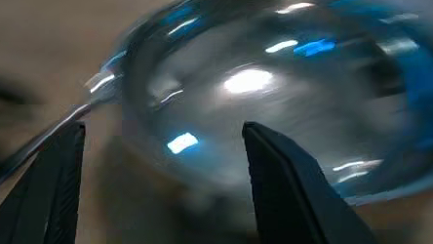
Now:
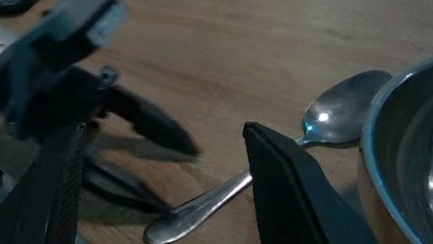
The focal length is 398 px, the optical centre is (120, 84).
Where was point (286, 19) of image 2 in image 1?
out of view
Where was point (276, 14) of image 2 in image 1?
out of view
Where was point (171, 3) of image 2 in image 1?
out of view
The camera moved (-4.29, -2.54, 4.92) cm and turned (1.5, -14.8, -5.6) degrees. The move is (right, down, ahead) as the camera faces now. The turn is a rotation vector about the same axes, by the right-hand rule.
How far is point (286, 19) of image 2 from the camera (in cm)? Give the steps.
In image 1: out of view, so can't triangulate
Estimated depth ~ 34.7 cm
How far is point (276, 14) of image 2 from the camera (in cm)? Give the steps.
In image 1: out of view, so can't triangulate
Estimated depth ~ 35.7 cm
